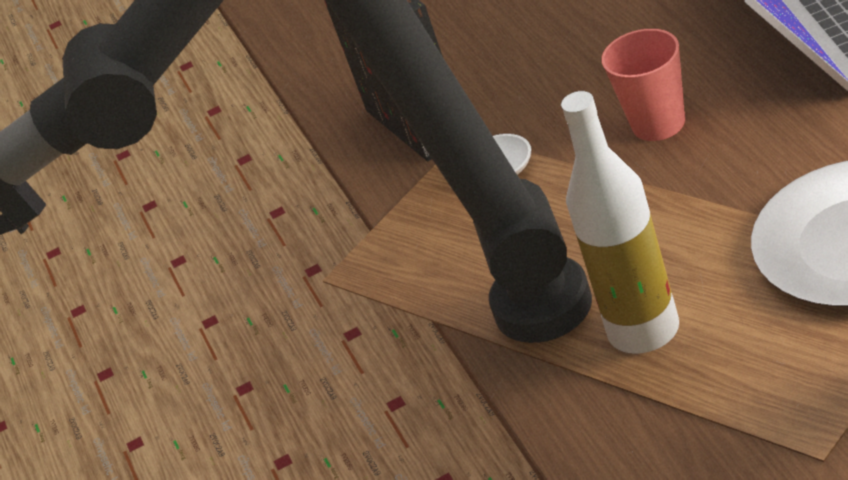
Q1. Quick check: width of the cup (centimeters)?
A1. 8 cm.

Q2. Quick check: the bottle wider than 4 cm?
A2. Yes.

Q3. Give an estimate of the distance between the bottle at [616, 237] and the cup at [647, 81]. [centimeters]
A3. 34 cm.

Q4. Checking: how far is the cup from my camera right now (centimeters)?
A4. 213 cm.

